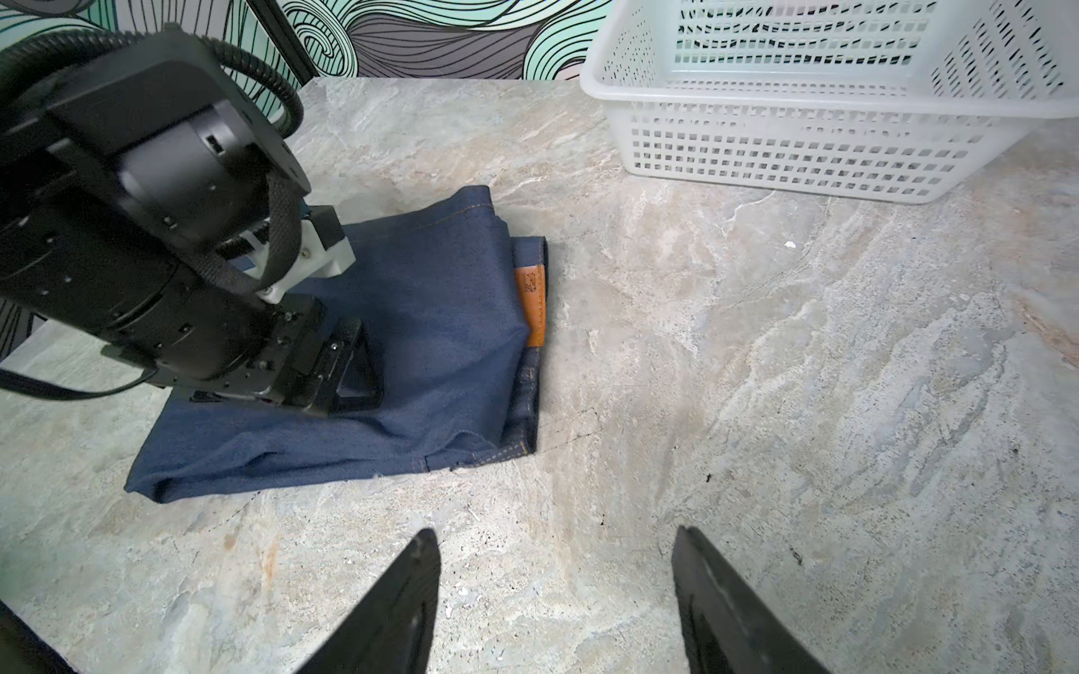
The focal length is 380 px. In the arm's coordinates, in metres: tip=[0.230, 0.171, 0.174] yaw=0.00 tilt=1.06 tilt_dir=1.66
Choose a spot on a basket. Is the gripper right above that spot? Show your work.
Basket: at (789, 152)
Going straight down, the gripper lands at: (586, 586)
Gap right in the picture ≈ 0.187 m
Gap up in the picture ≈ 0.284 m
Picture right, in the arm's axes = (cos(yaw), sin(yaw)) = (cos(0.00), sin(0.00)) = (1.000, 0.000)
Picture up, in the arm's axes = (-sin(yaw), cos(yaw)) = (0.000, 1.000)
Move = gap right × picture right + gap up × picture up = 0.187 × (1.000, 0.000) + 0.284 × (0.000, 1.000) = (0.187, 0.284) m
New position = tip + move = (0.230, 0.171) + (0.187, 0.284) = (0.417, 0.455) m
Length of the move = √(0.187² + 0.284²) = 0.340 m
Lined up (within 0.02 m)? 0.340 ≥ 0.02, so no
